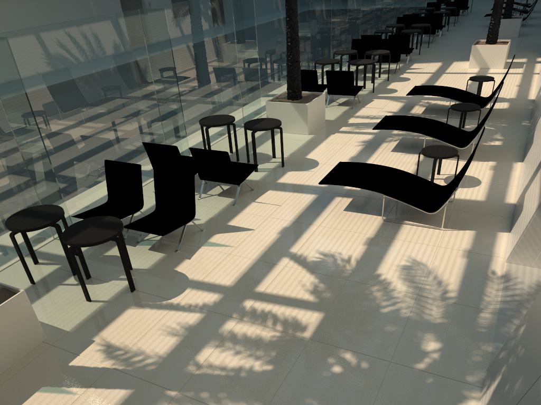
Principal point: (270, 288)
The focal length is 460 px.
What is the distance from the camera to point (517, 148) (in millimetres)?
8516

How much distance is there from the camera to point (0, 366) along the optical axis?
4.51m

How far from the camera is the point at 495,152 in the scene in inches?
332

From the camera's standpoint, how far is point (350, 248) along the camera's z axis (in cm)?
604

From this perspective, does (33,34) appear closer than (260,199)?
Yes

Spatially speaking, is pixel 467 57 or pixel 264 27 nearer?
pixel 264 27

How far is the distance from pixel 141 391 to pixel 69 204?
3.90 meters

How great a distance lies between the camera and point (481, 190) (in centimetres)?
720

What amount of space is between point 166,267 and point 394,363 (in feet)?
10.3

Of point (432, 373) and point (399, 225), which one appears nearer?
point (432, 373)

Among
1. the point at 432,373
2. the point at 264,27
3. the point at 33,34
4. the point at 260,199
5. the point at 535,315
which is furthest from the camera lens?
the point at 264,27

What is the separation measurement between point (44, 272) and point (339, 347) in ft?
13.2

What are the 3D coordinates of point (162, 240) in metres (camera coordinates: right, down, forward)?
(-1.54, -0.67, 6.55)

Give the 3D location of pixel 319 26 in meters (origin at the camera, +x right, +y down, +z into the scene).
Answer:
(1.41, -7.56, 13.28)

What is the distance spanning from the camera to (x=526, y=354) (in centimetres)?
319

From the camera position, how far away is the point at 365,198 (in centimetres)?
723

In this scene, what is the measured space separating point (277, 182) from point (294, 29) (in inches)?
144

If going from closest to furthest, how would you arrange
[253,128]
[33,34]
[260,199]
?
[33,34] < [260,199] < [253,128]

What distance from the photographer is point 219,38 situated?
9262 millimetres

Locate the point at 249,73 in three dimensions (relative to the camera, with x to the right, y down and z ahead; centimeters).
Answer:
(-45, -469, 1003)

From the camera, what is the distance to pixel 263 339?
470cm

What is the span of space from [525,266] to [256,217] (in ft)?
12.0

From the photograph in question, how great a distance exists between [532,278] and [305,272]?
2.59 m
